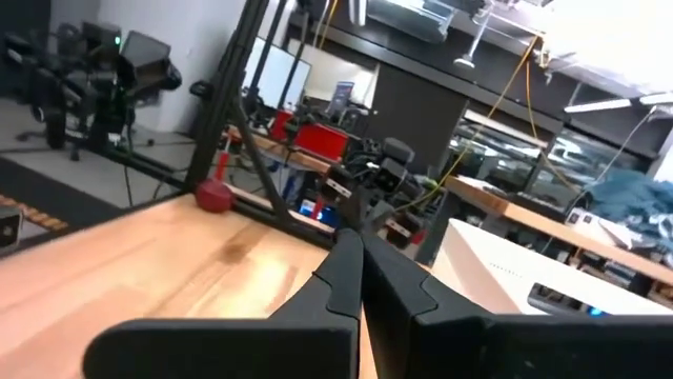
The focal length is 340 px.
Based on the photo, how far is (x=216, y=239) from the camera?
51.6 centimetres

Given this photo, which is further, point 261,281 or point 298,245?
point 298,245

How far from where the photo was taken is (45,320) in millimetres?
281

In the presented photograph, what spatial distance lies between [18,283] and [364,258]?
0.369m

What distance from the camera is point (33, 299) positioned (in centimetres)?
29.4

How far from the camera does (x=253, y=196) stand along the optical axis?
0.745 metres

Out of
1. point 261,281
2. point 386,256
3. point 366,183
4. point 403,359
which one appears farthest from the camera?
point 366,183

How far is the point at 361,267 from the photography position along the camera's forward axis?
0.080 metres

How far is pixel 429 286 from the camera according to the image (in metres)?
0.069

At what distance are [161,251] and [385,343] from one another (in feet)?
1.417

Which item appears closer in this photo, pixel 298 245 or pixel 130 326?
pixel 130 326

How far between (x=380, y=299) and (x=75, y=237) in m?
0.445

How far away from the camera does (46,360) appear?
0.826 ft

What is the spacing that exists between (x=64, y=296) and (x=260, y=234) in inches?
12.13

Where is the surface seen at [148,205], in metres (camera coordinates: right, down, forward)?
(-0.293, 0.023, 0.535)

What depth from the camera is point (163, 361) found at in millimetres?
36

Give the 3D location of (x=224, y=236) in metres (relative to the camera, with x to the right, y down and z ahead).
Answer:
(-0.174, 0.071, 0.537)

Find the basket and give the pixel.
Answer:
(527, 275)
